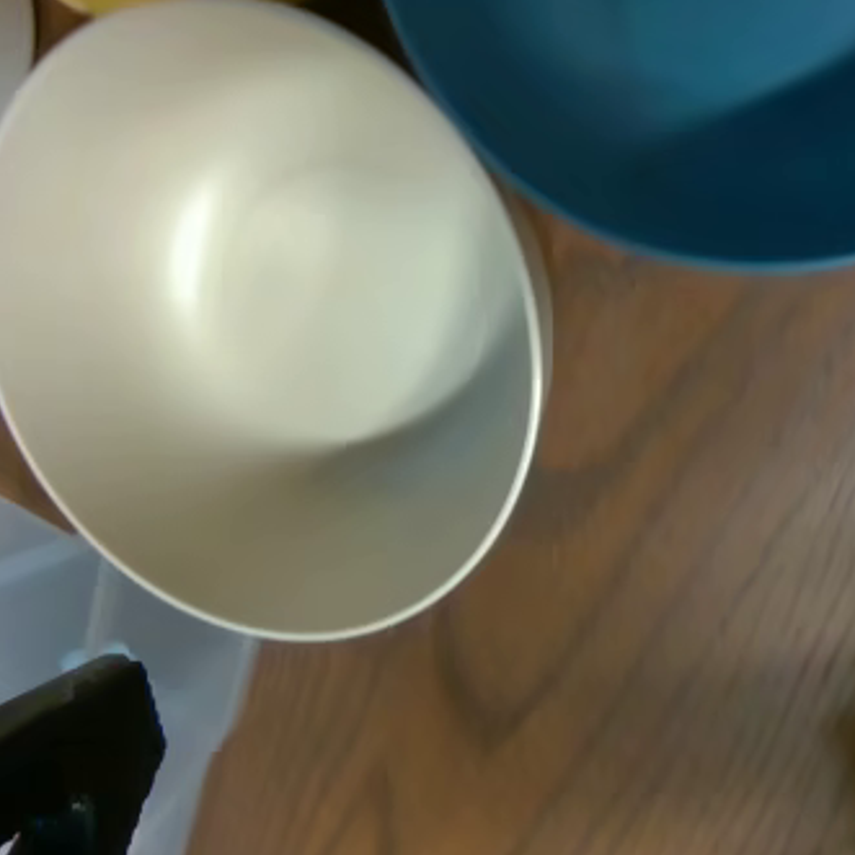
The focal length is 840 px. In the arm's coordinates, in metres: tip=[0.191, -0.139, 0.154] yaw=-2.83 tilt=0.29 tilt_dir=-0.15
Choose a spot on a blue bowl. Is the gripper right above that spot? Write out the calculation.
Blue bowl: pixel (768, 117)
Where the gripper would land: (695, 386)
Error right in the image ≈ 0.016 m
Error up in the image ≈ 0.075 m
Image right, in the arm's axes = (cos(yaw), sin(yaw)) = (cos(-2.83), sin(-2.83)) = (-0.952, -0.307)
Image up, in the arm's axes = (-sin(yaw), cos(yaw)) = (0.307, -0.952)
Move = error right · image right + error up · image up = 0.016 · (-0.952, -0.307) + 0.075 · (0.307, -0.952) = (0.008, -0.076) m
Goal = tip + move = (0.191, -0.139) + (0.008, -0.076) = (0.199, -0.215) m
Length of the move = √(0.008² + (-0.076)²) = 0.076 m
Lined up (within 0.02 m)? 0.076 ≥ 0.02, so no
